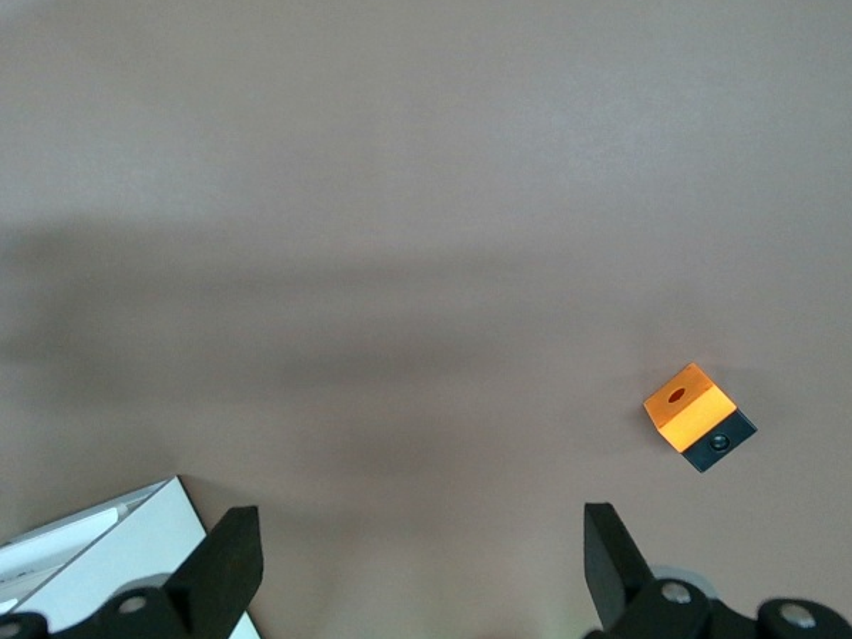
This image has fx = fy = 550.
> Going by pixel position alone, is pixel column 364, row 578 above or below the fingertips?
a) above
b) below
b
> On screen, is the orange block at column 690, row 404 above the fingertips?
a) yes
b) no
a
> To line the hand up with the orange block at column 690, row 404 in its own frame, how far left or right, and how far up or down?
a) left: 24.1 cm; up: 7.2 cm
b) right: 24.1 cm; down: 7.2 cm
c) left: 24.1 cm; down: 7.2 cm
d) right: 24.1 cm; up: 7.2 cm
b
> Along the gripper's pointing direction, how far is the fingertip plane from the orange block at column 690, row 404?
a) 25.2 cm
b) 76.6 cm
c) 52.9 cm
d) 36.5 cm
d
